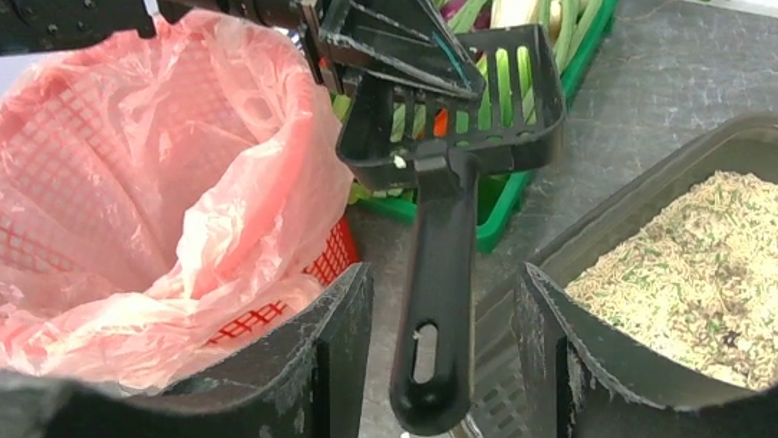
Q: Suppose I mirror this picture across its vertical axis. Would the pink bag at (172, 184) then appear on the left or right?
A: right
Q: To blur out the part of the pink bag at (172, 184) for privacy, which half of the image should I blur, left or right?
A: left
